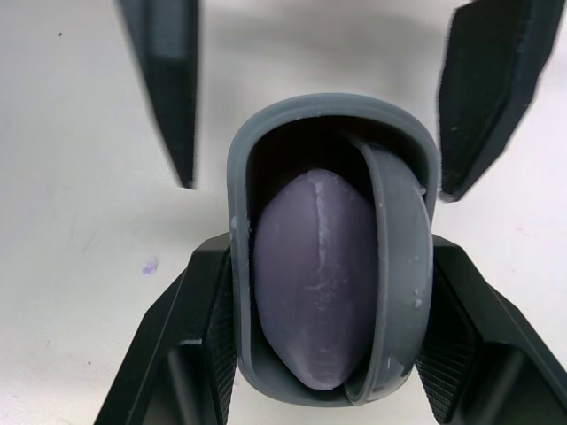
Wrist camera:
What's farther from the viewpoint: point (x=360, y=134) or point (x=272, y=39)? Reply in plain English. Looking at point (x=360, y=134) and point (x=272, y=39), the one further back is point (x=272, y=39).
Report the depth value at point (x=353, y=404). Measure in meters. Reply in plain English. Measured from the camera, point (x=353, y=404) is 0.066 meters away.
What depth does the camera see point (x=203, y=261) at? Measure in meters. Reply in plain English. From where the picture was taken, point (x=203, y=261) is about 0.070 meters away.
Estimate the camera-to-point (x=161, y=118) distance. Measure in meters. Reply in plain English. Point (x=161, y=118) lies at roughly 0.072 meters from the camera.
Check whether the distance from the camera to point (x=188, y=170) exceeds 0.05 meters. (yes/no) yes
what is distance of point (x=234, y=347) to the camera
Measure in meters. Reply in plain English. The distance from the camera to point (x=234, y=347) is 0.071 meters.
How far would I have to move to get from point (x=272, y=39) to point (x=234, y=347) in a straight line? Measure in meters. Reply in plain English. Measured in 3D, the distance from point (x=272, y=39) to point (x=234, y=347) is 0.129 meters.
